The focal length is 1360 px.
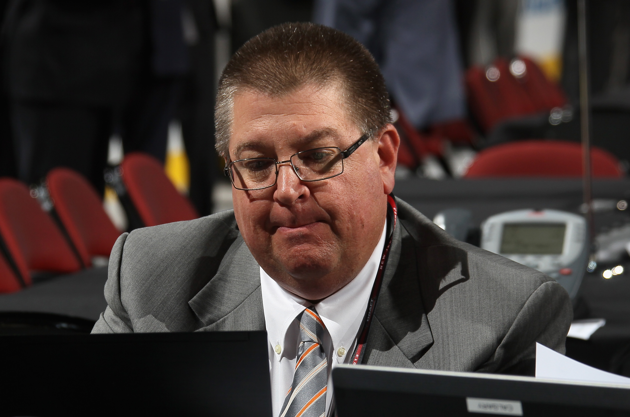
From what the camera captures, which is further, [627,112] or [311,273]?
[627,112]

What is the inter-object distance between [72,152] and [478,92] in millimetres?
6358

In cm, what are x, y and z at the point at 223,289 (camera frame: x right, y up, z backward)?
(-18, -16, -264)

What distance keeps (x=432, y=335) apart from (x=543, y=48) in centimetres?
1683

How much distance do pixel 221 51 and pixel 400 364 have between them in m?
11.4

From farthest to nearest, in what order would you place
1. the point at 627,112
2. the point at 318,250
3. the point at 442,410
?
the point at 627,112 > the point at 318,250 > the point at 442,410

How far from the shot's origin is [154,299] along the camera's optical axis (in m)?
2.55

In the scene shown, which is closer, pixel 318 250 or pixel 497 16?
pixel 318 250

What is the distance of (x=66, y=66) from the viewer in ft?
23.3

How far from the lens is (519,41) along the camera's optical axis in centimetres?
1909

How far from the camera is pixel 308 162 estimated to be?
222 cm

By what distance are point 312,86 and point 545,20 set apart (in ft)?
54.5

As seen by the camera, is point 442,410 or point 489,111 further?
point 489,111

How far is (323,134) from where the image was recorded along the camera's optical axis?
7.30ft

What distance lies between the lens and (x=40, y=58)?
22.7 ft

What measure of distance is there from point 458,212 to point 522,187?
2.77 ft

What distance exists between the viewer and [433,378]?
1.47 metres

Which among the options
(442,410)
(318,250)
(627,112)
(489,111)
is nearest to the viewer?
(442,410)

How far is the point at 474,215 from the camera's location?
163 inches

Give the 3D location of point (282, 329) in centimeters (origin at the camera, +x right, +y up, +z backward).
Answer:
(-6, -22, -245)

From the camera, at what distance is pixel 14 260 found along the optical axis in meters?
4.24

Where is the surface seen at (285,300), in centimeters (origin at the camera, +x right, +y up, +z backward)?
(-5, -17, -249)

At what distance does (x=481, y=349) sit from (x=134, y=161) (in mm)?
3623
